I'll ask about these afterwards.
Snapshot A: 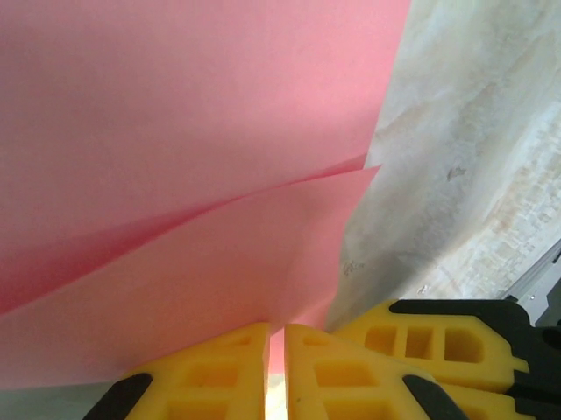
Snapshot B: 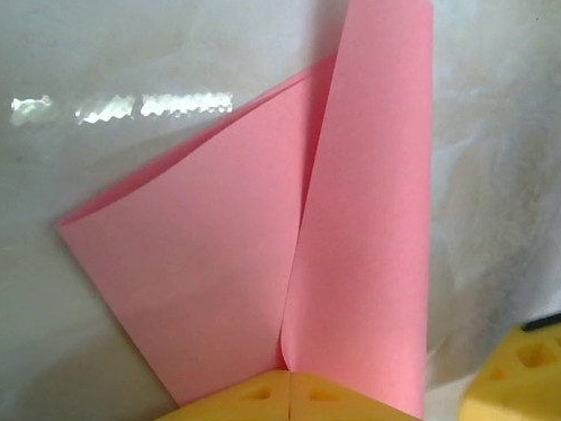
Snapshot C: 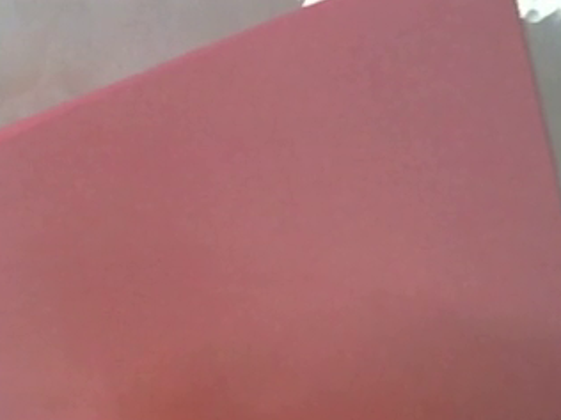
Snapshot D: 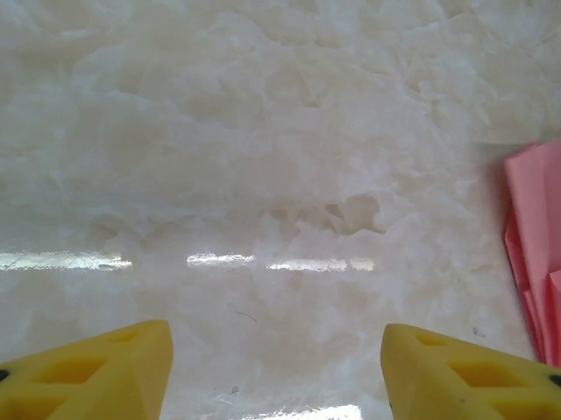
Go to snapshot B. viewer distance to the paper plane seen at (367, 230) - 0.09 m
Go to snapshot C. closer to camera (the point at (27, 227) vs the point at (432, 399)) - the point at (432, 399)
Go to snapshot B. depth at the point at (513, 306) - 0.17 m
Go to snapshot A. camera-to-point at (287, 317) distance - 0.09 m
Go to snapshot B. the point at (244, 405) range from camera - 0.07 m
